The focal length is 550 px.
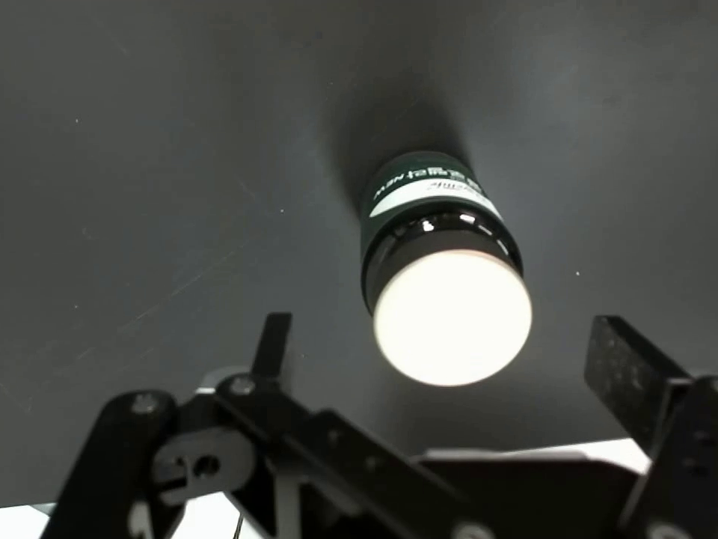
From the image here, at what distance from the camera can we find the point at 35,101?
0.267 m

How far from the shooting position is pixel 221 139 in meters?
0.276

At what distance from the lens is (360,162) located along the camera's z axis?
282mm

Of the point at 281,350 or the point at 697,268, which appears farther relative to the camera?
the point at 697,268

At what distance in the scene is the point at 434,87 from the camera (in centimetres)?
26.5

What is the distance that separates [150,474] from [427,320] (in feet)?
0.385

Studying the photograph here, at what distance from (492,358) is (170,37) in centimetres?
20.4

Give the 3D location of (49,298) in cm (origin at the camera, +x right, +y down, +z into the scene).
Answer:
(-18.3, 1.7, 31.8)

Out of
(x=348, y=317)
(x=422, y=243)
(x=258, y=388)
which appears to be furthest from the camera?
(x=348, y=317)

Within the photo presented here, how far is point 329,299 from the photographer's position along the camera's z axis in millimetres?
319

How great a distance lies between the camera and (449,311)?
7.42 inches

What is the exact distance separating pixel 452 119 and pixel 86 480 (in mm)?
232

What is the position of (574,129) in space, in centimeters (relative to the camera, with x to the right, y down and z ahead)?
(10.6, -6.9, 27.4)

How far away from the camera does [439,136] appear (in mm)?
276

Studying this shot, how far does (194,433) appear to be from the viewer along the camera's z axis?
10.8 centimetres

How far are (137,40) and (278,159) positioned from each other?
0.085 m

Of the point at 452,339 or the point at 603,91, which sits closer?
the point at 452,339

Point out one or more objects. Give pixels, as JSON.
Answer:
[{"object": "white band", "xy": [410, 196]}]
